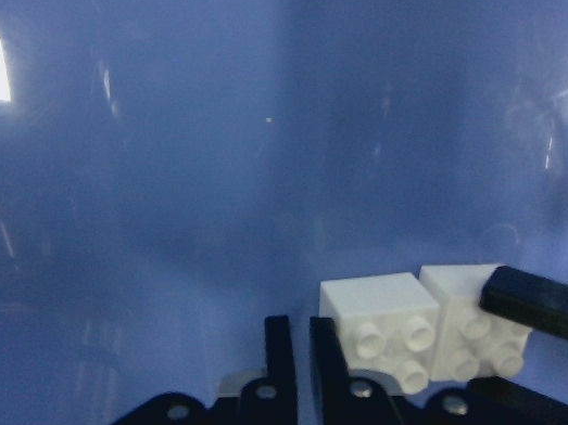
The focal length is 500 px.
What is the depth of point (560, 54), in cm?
15.2
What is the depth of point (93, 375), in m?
0.157
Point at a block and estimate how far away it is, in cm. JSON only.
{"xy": [383, 313], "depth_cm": 14.6}
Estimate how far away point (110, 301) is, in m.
0.150
